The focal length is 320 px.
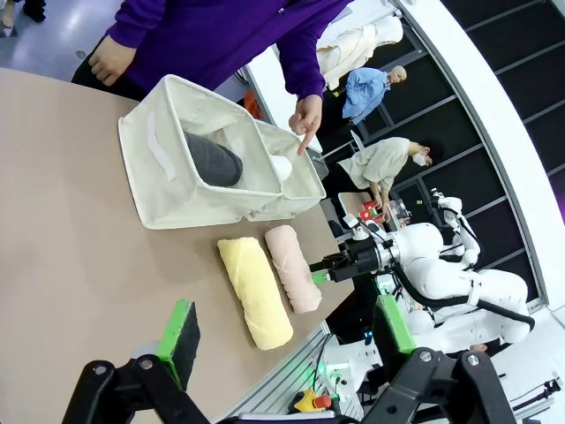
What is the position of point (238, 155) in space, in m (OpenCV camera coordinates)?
(-0.096, -0.140, 0.707)

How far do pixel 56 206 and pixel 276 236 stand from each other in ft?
1.632

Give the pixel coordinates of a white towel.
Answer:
[280, 166]

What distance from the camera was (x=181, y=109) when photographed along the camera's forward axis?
1.830ft

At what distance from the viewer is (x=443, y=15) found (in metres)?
3.236

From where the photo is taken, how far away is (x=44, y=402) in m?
0.232

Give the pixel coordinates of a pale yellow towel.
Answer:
(256, 293)

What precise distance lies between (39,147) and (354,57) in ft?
6.423

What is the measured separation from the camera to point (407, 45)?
3704 millimetres

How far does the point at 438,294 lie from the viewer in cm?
64.3

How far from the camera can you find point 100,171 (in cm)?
43.9

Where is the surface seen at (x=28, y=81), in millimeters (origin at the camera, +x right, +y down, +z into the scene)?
(-393, -211, 353)

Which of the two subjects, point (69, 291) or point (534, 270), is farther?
point (534, 270)

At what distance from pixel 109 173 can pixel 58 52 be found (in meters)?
1.597

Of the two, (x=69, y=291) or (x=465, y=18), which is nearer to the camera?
(x=69, y=291)

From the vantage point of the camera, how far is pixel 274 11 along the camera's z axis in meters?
0.551

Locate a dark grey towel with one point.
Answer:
(212, 159)

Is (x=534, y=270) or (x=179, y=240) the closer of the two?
(x=179, y=240)

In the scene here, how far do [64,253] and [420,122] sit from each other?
4169mm

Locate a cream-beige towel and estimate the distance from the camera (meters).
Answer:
[293, 264], 0.742 meters

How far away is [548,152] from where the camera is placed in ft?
9.082
